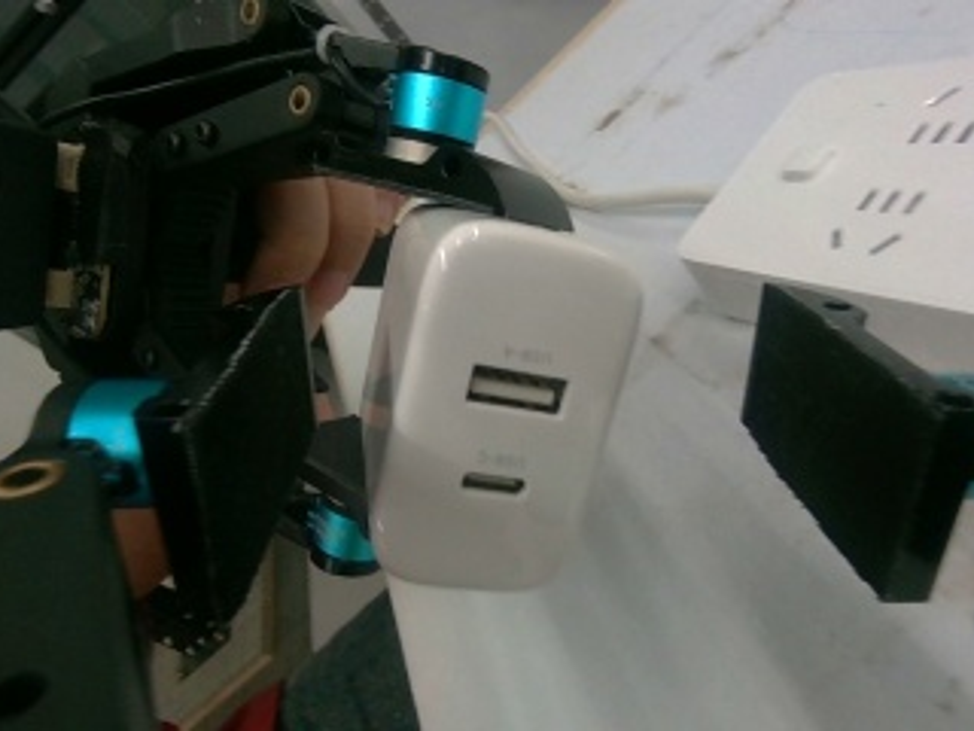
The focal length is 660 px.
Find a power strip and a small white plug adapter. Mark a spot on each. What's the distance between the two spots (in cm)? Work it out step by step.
Power strip: pixel (920, 199), depth ~ 17.0 cm
Small white plug adapter: pixel (512, 306), depth ~ 7.9 cm
Difference across the image ~ 11.6 cm
Depth difference = 17.0 - 7.9 = 9.1 cm
Distance = sqrt(difference across the image**2 + depth difference**2) = sqrt(11.6**2 + 9.1**2) = 14.7 cm
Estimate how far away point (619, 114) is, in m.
0.39
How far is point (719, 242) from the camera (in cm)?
21.1
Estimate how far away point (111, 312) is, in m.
0.15
